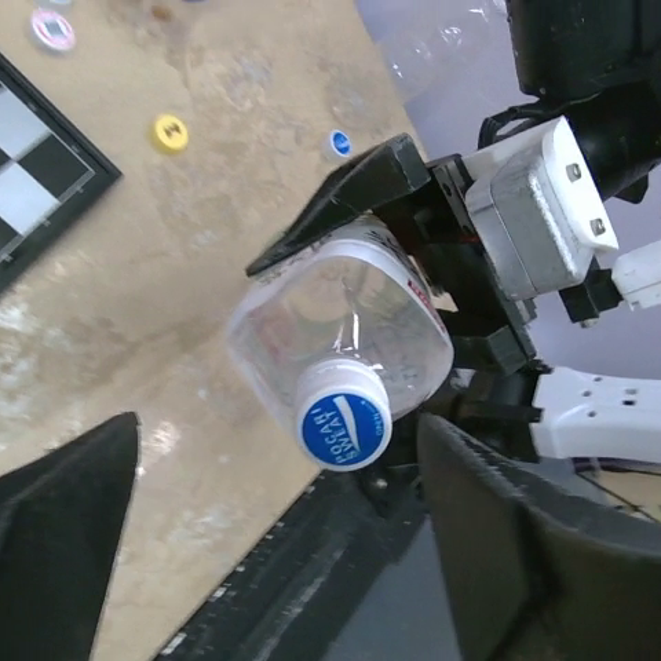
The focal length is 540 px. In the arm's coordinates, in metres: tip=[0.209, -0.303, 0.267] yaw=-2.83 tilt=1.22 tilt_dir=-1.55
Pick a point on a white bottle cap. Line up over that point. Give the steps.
White bottle cap: at (342, 400)
Spot straight below the gripper: (44, 458)
Offset right in the picture: about 0.019 m
Offset up in the picture: about 0.007 m
Picture right, in the arm's axes = (cos(yaw), sin(yaw)) = (cos(-2.83), sin(-2.83)) = (-0.952, -0.307)
Picture up, in the arm's axes = (-sin(yaw), cos(yaw)) = (0.307, -0.952)
Move = offset right * picture right + offset up * picture up = 0.019 * (-0.952, -0.307) + 0.007 * (0.307, -0.952) = (-0.016, -0.012) m
New position = tip + move = (0.209, -0.303) + (-0.016, -0.012) = (0.193, -0.315) m
Length of the move = sqrt((-0.016)^2 + (-0.012)^2) = 0.02000 m
Lined up before the move (within 0.02 m)? 0.02000 >= 0.02, so no
